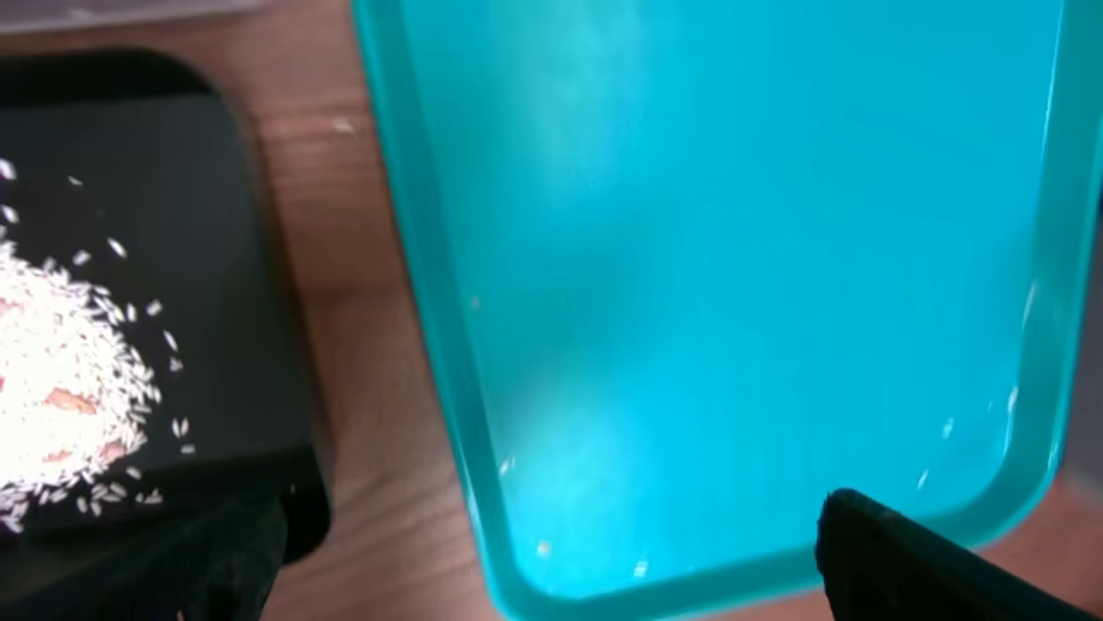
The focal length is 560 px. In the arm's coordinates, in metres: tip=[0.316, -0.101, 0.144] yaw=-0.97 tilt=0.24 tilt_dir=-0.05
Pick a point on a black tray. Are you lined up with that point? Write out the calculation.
Black tray: at (116, 121)
Where the gripper would land: (500, 299)
Gap right in the image: about -0.135 m
Gap up in the image: about 0.070 m
Image right, in the arm's axes = (cos(yaw), sin(yaw)) = (cos(-0.97), sin(-0.97)) = (0.565, -0.825)
Image up, in the arm's axes = (-sin(yaw), cos(yaw)) = (0.825, 0.565)
Move = gap right * image right + gap up * image up = -0.135 * (0.565, -0.825) + 0.070 * (0.825, 0.565) = (-0.019, 0.151) m
Target = tip + move = (0.316, -0.101) + (-0.019, 0.151) = (0.297, 0.050) m
Distance to move = sqrt((-0.019)^2 + 0.151^2) = 0.152 m
Lined up (within 0.02 m)? 0.152 >= 0.02, so no
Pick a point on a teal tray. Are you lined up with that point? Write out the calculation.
Teal tray: at (745, 199)
Where the gripper would land: (500, 299)
Gap right in the image: about 0.106 m
Gap up in the image: about 0.043 m
Image right, in the arm's axes = (cos(yaw), sin(yaw)) = (cos(-0.97), sin(-0.97)) = (0.565, -0.825)
Image up, in the arm's axes = (-sin(yaw), cos(yaw)) = (0.825, 0.565)
Move = gap right * image right + gap up * image up = 0.106 * (0.565, -0.825) + 0.043 * (0.825, 0.565) = (0.095, -0.063) m
Target = tip + move = (0.316, -0.101) + (0.095, -0.063) = (0.411, -0.164) m
Distance to move = sqrt(0.095^2 + (-0.063)^2) = 0.114 m
Lined up (within 0.02 m)? 0.114 >= 0.02, so no
